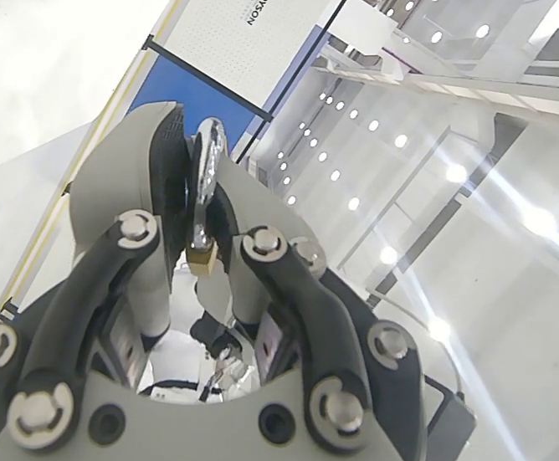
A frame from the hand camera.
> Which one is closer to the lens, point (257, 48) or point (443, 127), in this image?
Point (257, 48)
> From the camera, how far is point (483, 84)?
25.8 ft
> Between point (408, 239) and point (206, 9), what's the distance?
23.5 ft
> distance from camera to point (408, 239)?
29.4 ft
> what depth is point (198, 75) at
9.7 ft
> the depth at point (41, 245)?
11.5 ft
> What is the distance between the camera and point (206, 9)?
9.0 ft
